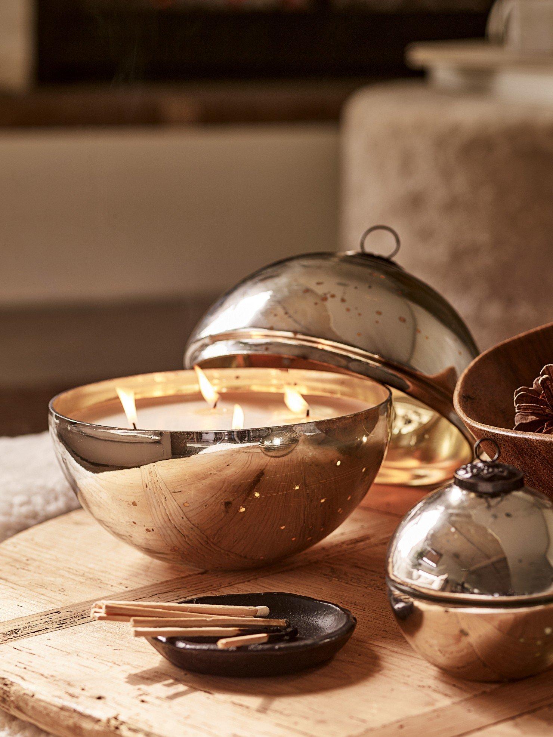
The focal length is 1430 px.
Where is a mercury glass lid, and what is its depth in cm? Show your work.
Position in the image: (356, 342)
Opposite edges: (239, 283), (469, 435)
Size in pixels = sqrt((469 - 239)**2 + (435 - 283)**2) = 276 px
True size ~ 18.6 cm
Depth = focal length * true size / size in pixels = 1430 * 18.6 / 276 = 96.4 cm
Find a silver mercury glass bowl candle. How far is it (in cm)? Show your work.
Position in the image: (221, 466)
Opposite edges: (65, 469), (380, 460)
Size in pixels = sqrt((380 - 65)**2 + (469 - 460)**2) = 315 px
True size ~ 18.5 cm
Depth = focal length * true size / size in pixels = 1430 * 18.5 / 315 = 84.0 cm
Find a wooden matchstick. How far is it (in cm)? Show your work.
Position in the image: (185, 607)
Opposite edges: (94, 604), (268, 611)
Size in pixels = sqrt((268 - 94)**2 + (611 - 604)**2) = 174 px
True size ~ 9.4 cm
Depth = focal length * true size / size in pixels = 1430 * 9.4 / 174 = 77.3 cm
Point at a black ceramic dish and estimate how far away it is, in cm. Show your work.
Position in the image: (266, 657)
Opposite edges: (163, 657), (355, 623)
Size in pixels = sqrt((355 - 163)**2 + (657 - 623)**2) = 195 px
True size ~ 10.1 cm
Depth = focal length * true size / size in pixels = 1430 * 10.1 / 195 = 74.1 cm
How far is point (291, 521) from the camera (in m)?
0.843
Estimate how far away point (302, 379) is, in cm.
96.1
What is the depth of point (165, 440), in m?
0.813
